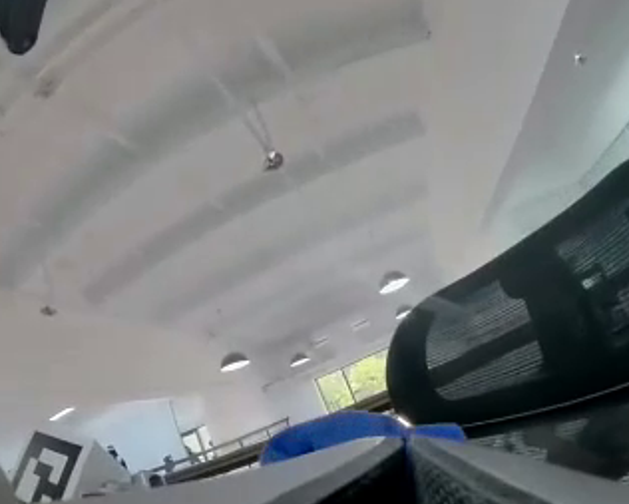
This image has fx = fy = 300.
What's the distance to the point at (393,52) from the camera position?
2.58 metres.
Please identify which of the point at (209,271) and the point at (434,168) is nearest the camera.
The point at (434,168).
How far is the point at (134,216) from where the picture was taken?
3.53 metres.
Guess how far the point at (303,44) is from the lens.
2.41 metres.
